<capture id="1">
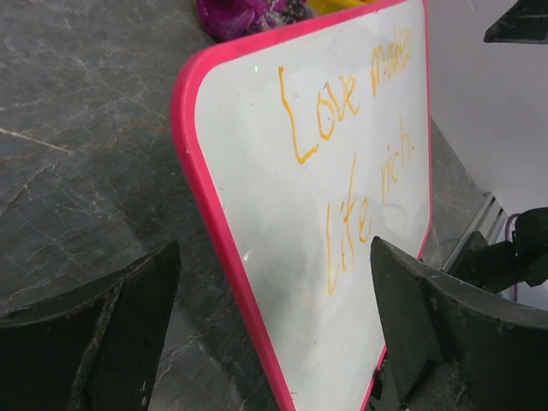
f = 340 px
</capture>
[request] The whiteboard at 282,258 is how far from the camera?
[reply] It's roughly 15.0 cm from the lens.
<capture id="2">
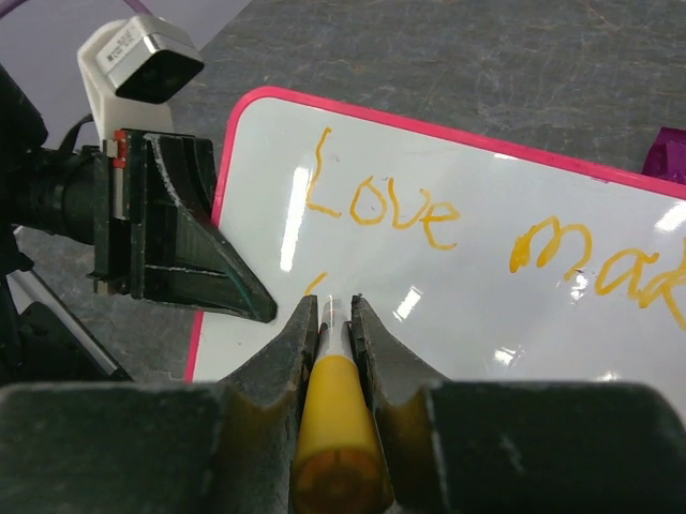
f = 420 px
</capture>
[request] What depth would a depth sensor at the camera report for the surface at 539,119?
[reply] The camera is 42.9 cm from the surface at 539,119.
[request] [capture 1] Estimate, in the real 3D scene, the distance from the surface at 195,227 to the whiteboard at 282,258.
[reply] Around 14.6 cm.
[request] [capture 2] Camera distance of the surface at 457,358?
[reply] Approximately 21.7 cm.
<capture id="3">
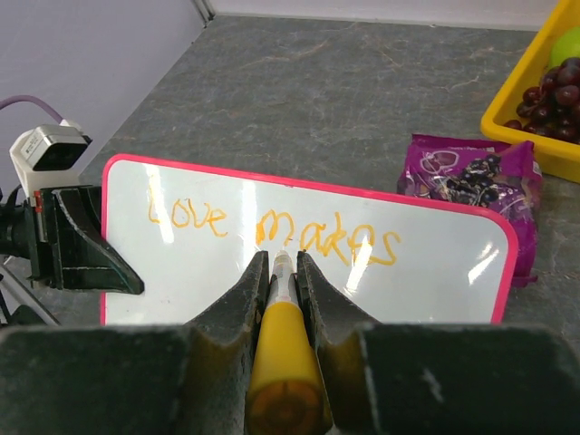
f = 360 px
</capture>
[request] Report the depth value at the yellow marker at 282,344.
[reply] The depth is 7.7 cm.
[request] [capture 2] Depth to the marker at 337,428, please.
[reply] Its depth is about 7.1 cm.
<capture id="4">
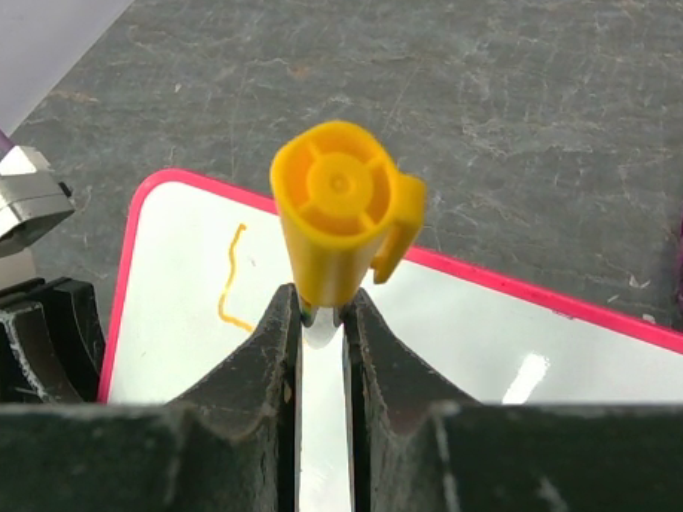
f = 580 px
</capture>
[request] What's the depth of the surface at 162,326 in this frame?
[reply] I'd estimate 27.0 cm.
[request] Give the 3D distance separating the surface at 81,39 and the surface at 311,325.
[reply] Roughly 66.6 cm in a straight line.
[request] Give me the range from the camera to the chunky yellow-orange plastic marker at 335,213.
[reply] That's 6.4 cm.
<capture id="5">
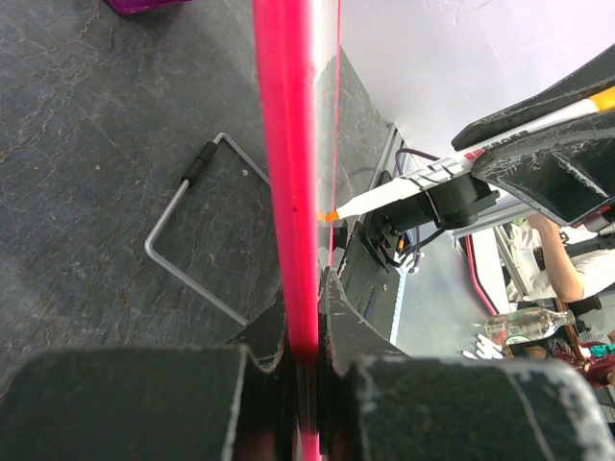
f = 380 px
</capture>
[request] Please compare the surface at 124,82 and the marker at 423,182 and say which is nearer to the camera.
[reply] Should be the marker at 423,182.
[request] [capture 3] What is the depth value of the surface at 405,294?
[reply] It's about 24.8 cm away.
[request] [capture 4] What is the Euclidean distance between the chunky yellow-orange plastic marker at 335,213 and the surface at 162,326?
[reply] I get 22.5 cm.
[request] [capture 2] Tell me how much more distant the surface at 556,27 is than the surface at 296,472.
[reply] By about 41.5 cm.
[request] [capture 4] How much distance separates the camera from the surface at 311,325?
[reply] The surface at 311,325 sits about 13.5 cm away.
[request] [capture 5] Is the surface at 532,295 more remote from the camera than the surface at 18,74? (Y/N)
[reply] Y
